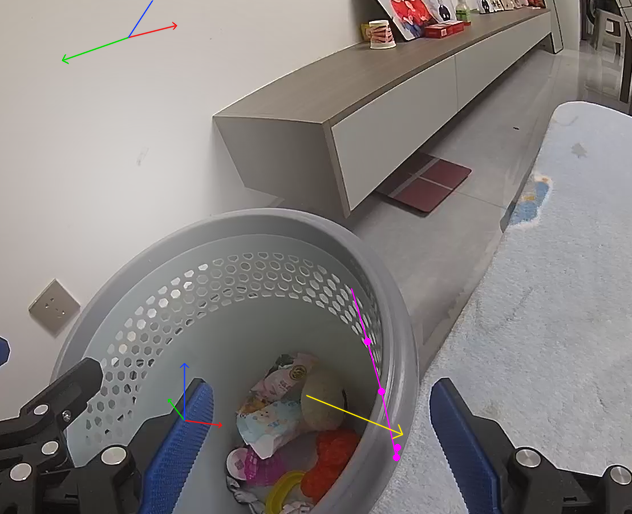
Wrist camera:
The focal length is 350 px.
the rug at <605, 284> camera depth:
6.6 in
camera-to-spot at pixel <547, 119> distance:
45.8 in
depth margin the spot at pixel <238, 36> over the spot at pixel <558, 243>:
18.4 in
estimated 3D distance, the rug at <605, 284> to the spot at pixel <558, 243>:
1.8 in
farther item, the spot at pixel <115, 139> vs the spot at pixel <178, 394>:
the spot at pixel <115, 139>
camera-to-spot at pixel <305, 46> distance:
31.7 in
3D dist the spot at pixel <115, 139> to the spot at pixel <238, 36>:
13.8 in
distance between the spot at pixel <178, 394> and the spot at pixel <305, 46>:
33.6 in
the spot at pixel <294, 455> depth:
13.8 in
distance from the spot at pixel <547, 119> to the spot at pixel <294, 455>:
60.0 in
